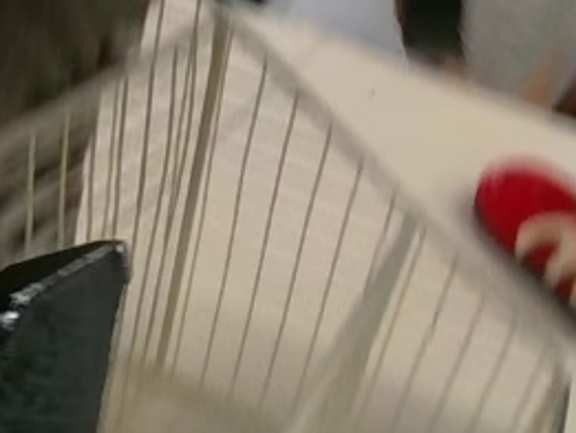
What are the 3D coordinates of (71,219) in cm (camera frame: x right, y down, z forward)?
(-5.5, 0.1, 22.4)

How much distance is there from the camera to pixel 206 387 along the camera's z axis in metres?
0.382

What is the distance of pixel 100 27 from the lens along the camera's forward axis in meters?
0.180

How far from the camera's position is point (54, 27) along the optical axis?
170 mm

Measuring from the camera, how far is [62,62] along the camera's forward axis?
179 mm

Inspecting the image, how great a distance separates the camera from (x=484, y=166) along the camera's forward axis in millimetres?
626

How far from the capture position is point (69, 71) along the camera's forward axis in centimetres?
18.3

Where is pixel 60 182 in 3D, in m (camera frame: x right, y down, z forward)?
(-0.054, -0.008, 0.209)

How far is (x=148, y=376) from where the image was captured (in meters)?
0.381

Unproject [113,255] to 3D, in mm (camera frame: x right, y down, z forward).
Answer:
(-20, 4, 98)

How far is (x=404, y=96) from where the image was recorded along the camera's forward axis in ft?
2.317

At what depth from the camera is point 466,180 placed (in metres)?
0.600
